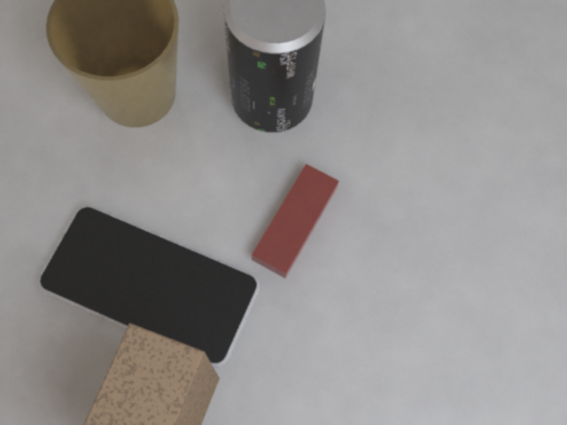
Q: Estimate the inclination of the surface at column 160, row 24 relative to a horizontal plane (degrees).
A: 82°
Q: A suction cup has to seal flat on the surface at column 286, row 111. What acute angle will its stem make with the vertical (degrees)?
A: 90°
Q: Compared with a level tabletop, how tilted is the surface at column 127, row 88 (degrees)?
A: 82°
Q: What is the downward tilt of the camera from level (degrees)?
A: 71°
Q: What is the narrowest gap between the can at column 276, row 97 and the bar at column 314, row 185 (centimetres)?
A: 3.6 cm
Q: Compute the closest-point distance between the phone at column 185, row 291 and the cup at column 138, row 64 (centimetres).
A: 7.0 cm
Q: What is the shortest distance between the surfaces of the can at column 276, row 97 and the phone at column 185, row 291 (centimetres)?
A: 10.8 cm
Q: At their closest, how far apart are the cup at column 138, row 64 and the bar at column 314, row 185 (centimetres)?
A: 11.6 cm
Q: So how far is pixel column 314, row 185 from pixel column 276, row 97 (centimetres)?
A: 7.3 cm
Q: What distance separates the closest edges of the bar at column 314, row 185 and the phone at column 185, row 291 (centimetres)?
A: 1.0 cm
